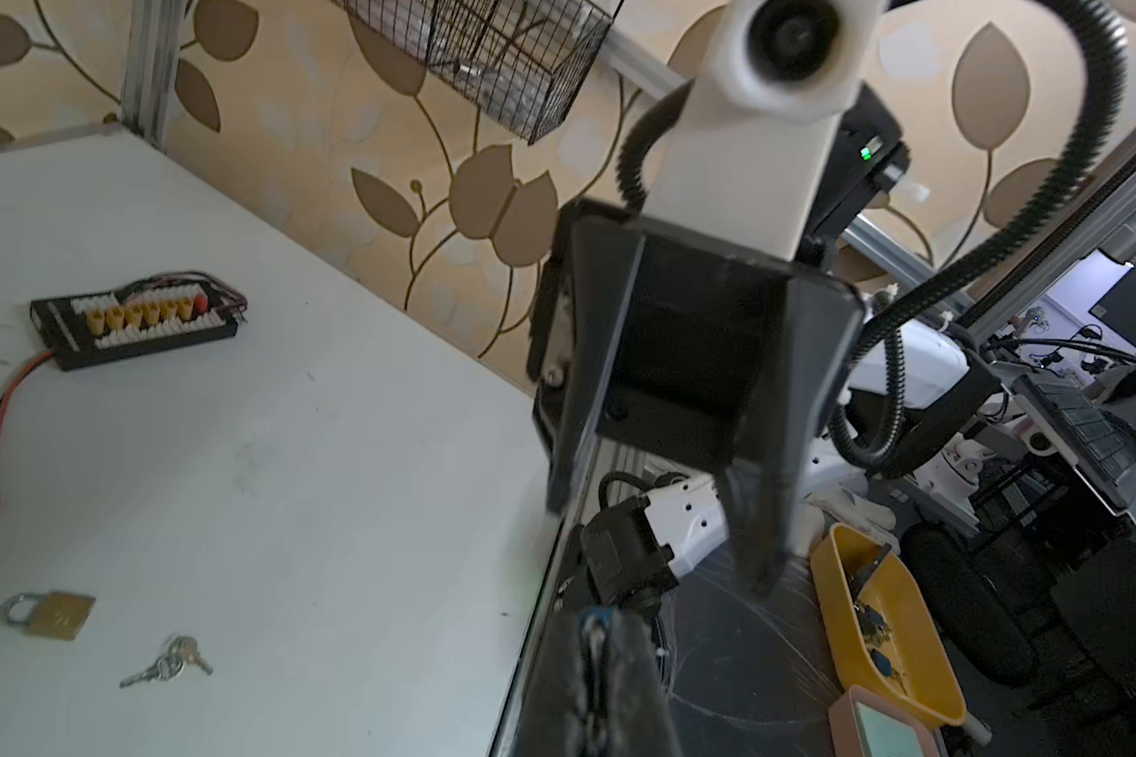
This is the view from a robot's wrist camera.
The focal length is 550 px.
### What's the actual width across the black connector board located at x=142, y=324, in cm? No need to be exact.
5 centimeters

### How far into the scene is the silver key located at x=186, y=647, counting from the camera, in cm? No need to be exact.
38 centimeters

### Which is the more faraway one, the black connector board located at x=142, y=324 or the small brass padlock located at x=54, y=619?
the black connector board

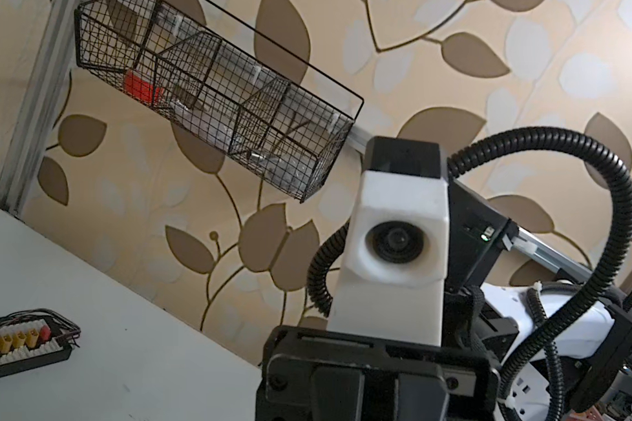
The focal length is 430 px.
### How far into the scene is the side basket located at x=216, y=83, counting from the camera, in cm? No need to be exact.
69 centimeters

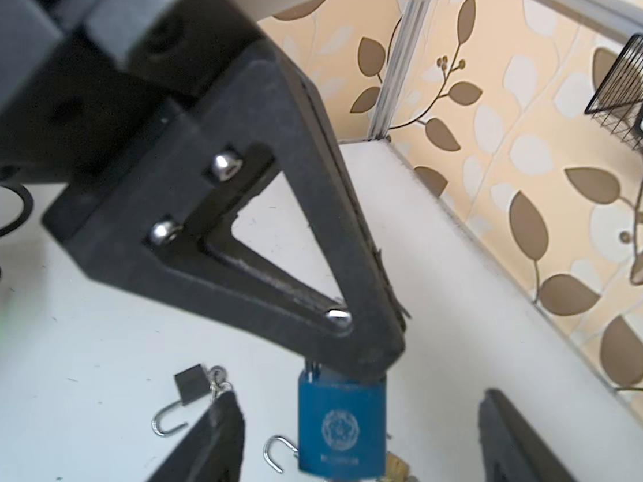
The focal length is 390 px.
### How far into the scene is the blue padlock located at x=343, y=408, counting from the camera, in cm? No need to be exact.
10 centimeters

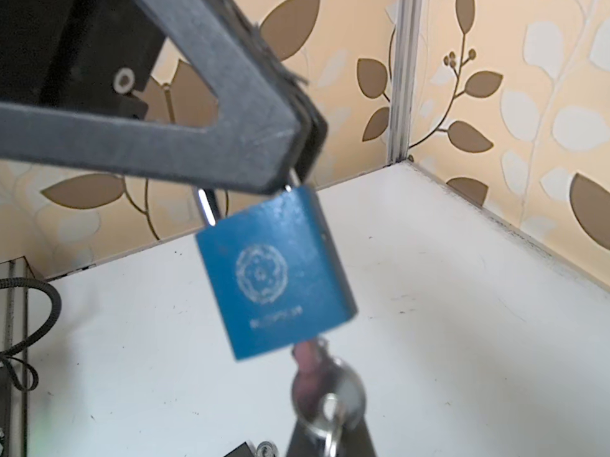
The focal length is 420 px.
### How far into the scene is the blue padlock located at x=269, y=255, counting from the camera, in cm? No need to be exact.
7 centimeters

